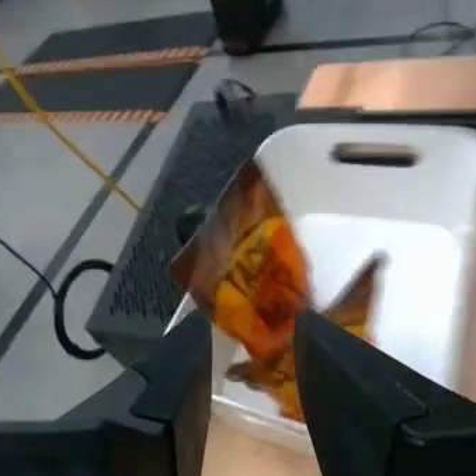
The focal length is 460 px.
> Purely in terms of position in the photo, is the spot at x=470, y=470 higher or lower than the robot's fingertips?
Lower
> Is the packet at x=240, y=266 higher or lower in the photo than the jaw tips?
Higher
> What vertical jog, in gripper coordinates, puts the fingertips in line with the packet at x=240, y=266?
Down by 1.2 in
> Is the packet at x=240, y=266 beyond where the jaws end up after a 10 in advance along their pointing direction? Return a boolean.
False
